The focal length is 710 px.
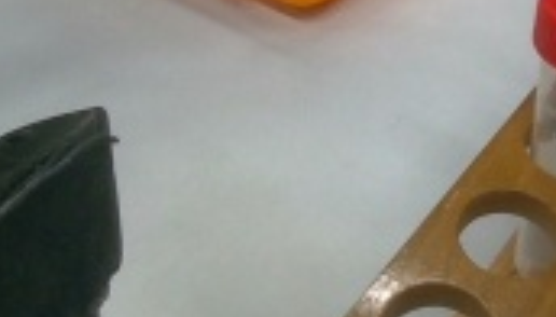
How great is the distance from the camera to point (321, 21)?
1.120 feet

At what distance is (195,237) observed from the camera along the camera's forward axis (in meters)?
0.27

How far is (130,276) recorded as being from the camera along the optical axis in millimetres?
258

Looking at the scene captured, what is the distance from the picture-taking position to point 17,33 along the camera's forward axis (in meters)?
0.36

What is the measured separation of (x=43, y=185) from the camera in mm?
75

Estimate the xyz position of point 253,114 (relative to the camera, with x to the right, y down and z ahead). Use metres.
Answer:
(-0.009, -0.019, 0.304)

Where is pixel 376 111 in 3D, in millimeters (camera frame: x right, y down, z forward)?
(42, -20, 295)

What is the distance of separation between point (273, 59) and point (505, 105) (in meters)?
0.11

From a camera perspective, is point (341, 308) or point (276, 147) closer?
point (341, 308)

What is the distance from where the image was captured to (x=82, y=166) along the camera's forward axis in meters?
0.08

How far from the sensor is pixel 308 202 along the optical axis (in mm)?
268

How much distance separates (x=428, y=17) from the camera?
333mm

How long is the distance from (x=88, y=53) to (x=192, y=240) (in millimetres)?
128

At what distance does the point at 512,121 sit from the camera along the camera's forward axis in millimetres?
166

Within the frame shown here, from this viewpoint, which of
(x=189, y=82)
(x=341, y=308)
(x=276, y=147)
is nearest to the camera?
(x=341, y=308)

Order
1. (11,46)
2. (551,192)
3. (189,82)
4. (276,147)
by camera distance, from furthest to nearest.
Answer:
(11,46)
(189,82)
(276,147)
(551,192)

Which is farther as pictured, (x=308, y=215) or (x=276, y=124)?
(x=276, y=124)

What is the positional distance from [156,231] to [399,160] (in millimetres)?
95

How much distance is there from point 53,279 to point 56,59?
284 mm

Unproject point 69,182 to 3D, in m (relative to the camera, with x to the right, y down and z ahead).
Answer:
(-0.021, 0.002, 0.078)

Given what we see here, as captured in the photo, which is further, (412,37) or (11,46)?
(11,46)

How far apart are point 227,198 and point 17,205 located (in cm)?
20.5
